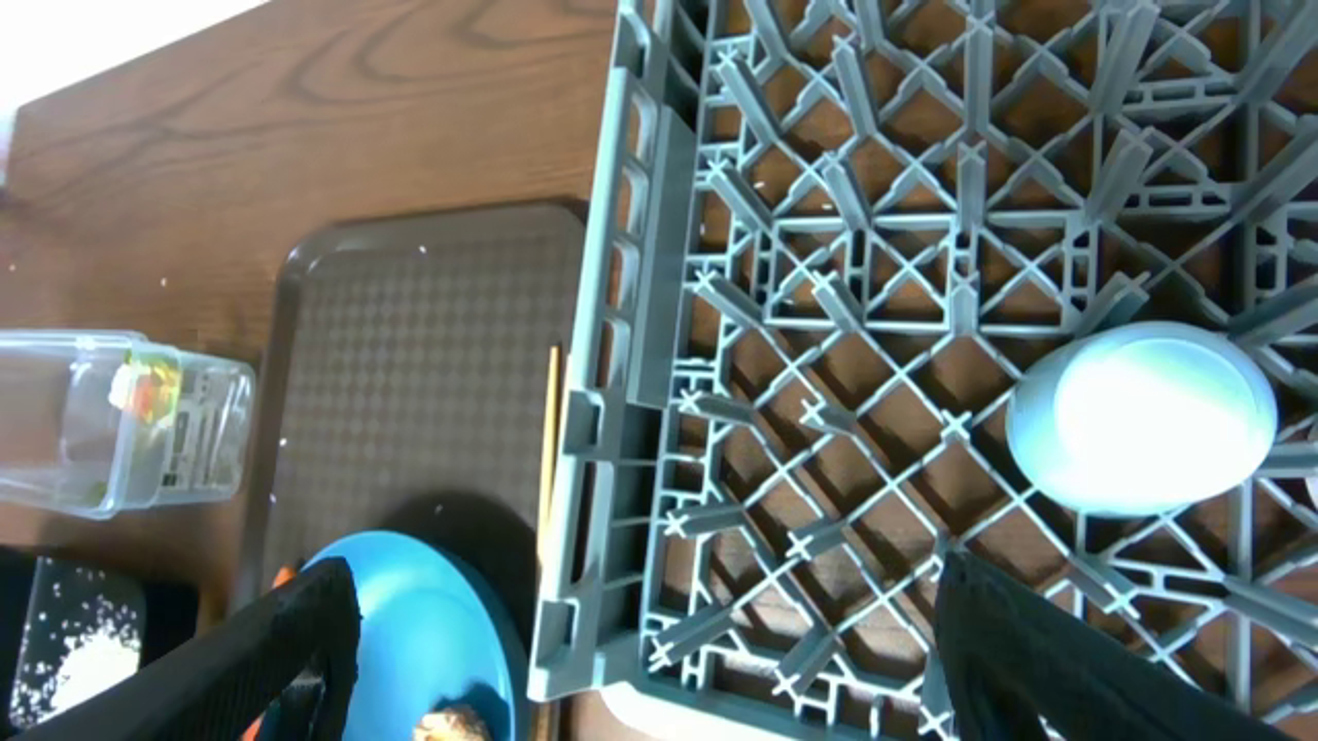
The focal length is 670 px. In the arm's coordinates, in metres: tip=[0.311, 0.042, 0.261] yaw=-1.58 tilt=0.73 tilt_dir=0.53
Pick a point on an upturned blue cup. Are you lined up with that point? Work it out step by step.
Upturned blue cup: at (1139, 418)
Spot straight below the gripper: (880, 526)
Offset right in the picture ≈ 0.092 m
Offset up in the picture ≈ 0.040 m
Picture right, in the arm's axes = (cos(yaw), sin(yaw)) = (cos(-1.58), sin(-1.58)) = (-0.009, -1.000)
Picture up, in the arm's axes = (-sin(yaw), cos(yaw)) = (1.000, -0.009)
Move = offset right · picture right + offset up · picture up = 0.092 · (-0.009, -1.000) + 0.040 · (1.000, -0.009) = (0.039, -0.092) m
Target = tip + move = (0.311, 0.042) + (0.039, -0.092) = (0.350, -0.050) m
Distance to move = √(0.039² + (-0.092)²) = 0.100 m
Lined up (within 0.02 m)? 0.100 ≥ 0.02, so no
